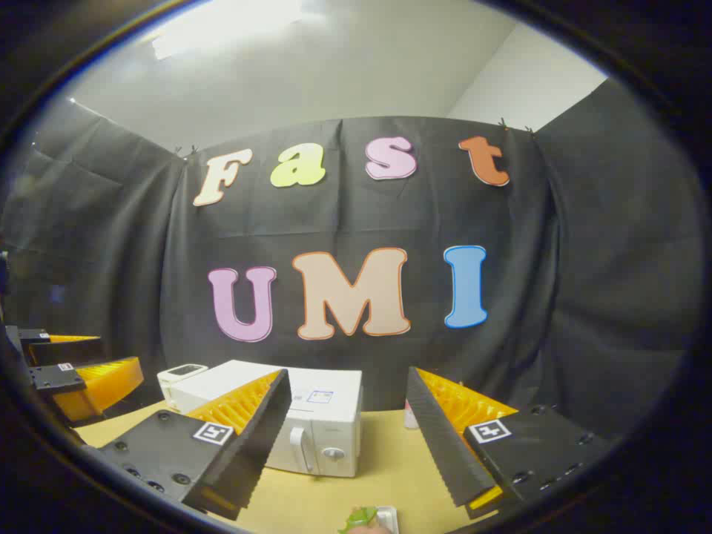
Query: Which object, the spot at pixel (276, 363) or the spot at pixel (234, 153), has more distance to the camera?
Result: the spot at pixel (234, 153)
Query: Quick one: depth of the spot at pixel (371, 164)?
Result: 0.819 metres
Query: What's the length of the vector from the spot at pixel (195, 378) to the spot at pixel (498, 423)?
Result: 0.649 metres
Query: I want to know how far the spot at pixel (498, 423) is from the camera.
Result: 0.062 metres
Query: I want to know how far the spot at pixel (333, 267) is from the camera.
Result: 0.757 metres
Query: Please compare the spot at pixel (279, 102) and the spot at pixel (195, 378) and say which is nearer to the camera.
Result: the spot at pixel (195, 378)
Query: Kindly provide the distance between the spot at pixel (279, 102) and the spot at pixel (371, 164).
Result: 1.676 metres
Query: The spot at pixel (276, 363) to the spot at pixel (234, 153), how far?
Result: 1.019 metres
